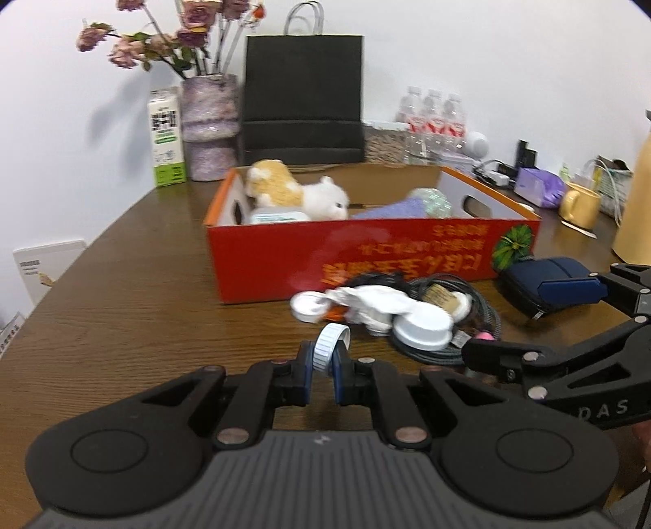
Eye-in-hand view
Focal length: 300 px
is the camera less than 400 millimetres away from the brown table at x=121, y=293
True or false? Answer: true
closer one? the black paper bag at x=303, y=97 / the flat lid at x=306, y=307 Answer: the flat lid
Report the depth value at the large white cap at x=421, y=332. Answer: approximately 189 millimetres
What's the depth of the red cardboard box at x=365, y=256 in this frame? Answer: approximately 244 millimetres
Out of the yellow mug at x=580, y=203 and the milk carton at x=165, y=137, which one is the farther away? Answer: the milk carton
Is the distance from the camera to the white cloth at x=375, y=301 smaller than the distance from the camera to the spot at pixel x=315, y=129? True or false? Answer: true
